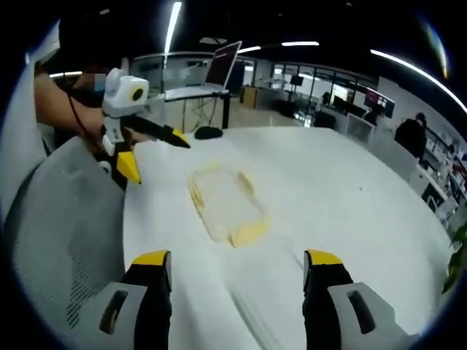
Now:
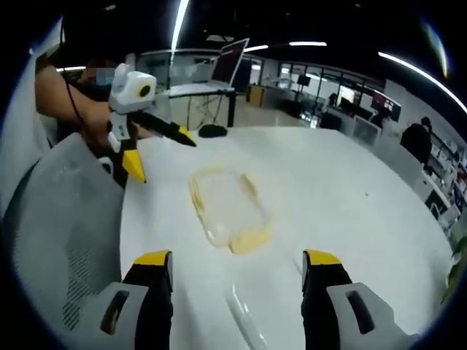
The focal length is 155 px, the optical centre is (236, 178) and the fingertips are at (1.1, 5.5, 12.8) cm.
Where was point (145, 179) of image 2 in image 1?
[140, 180]
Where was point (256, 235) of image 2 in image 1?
[254, 230]
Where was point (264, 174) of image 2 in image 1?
[260, 172]
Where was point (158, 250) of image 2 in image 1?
[156, 250]
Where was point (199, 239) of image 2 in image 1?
[199, 234]
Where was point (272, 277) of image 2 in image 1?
[271, 269]
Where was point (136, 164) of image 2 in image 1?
[131, 165]
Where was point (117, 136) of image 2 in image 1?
[111, 139]
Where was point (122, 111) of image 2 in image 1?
[115, 115]
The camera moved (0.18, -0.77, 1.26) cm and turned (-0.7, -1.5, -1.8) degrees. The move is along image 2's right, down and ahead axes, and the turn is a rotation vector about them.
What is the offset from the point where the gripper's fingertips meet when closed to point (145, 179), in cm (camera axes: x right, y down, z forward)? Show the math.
In image 1: (140, 180)
Lens distortion: too large to triangulate
Depth ≈ 17.8 cm
Right of the camera ≈ -11.9 cm
Down from the camera ≈ 0.1 cm
Offset = (right, down, depth) - fingertips = (-11.9, 0.1, 17.8) - (1.1, 5.5, 12.8) = (-13.0, -5.4, 5.0) cm
Between the fingers? no
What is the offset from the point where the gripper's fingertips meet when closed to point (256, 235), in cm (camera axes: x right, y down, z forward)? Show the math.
In image 1: (254, 230)
Lens distortion: small
With the camera's turn undone = (254, 230) rotated by (0.7, 1.5, 1.8) degrees = (256, 229)
Shift in y = 229 - 235 = -6 px, too small to triangulate
Depth ≈ 22.9 cm
Right of the camera ≈ 3.2 cm
Down from the camera ≈ 8.9 cm
Offset = (right, down, depth) - fingertips = (3.2, 8.9, 22.9) - (1.1, 5.5, 12.8) = (2.1, 3.4, 10.1) cm
Between the fingers? no
